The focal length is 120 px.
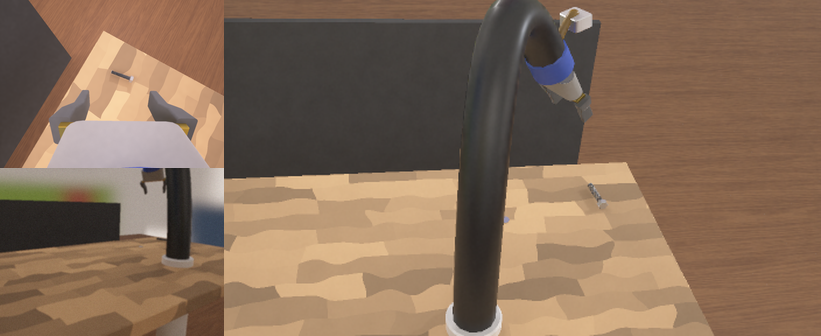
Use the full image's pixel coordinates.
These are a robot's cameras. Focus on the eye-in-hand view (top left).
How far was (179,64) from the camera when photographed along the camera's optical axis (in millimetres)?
1224

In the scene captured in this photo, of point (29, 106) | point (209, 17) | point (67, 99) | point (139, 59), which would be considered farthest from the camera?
point (209, 17)

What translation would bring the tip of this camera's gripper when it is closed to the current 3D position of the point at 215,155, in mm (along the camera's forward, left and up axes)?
(219, -301, -196)

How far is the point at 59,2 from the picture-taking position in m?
1.218

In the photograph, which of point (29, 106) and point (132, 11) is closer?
point (29, 106)

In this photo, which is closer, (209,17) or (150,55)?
(150,55)

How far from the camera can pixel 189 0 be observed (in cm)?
132.8

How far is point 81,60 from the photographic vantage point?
1.159m

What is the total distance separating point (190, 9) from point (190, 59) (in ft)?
1.827

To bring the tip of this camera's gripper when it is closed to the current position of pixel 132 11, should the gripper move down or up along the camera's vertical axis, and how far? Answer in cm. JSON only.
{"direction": "up", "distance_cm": 76.7}

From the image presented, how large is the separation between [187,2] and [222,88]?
97.2 centimetres

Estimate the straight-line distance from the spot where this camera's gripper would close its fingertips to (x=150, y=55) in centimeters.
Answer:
116.8

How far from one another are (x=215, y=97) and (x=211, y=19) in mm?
1385

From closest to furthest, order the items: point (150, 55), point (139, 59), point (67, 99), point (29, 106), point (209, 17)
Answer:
point (67, 99) → point (139, 59) → point (29, 106) → point (150, 55) → point (209, 17)

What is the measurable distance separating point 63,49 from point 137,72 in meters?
0.738

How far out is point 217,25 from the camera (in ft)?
4.306

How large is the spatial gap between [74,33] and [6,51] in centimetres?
76.6

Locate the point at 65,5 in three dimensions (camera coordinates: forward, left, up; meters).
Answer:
(1.219, 0.462, 0.781)

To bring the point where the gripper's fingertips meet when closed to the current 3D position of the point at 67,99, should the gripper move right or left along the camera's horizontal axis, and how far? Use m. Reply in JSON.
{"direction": "left", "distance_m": 0.137}

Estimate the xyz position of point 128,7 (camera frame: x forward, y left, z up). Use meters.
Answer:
(1.265, -0.171, 0.786)

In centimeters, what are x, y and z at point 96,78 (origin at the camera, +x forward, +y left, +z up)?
(37.2, 4.6, 1.6)

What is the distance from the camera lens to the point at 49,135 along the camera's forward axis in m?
0.342

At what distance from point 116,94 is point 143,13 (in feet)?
3.971

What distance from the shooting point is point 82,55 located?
3.823 feet

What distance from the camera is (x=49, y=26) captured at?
3.868 feet

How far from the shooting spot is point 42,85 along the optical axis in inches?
36.05
